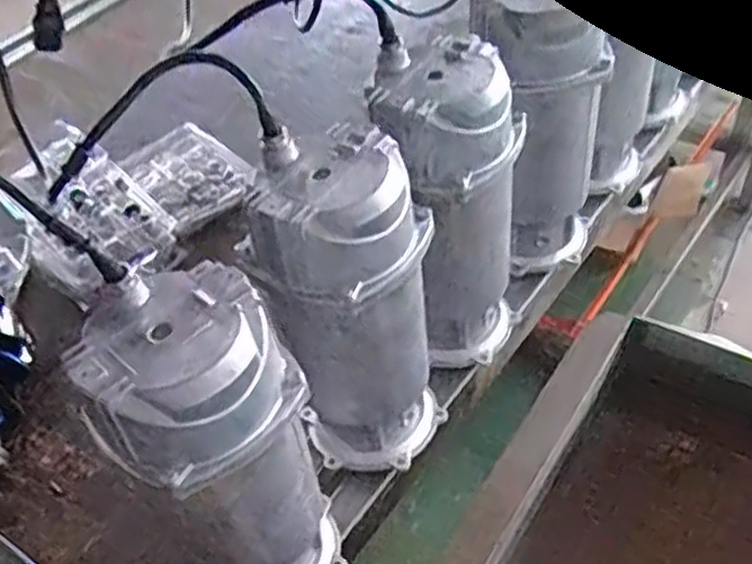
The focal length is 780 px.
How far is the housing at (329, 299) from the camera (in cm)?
66.5
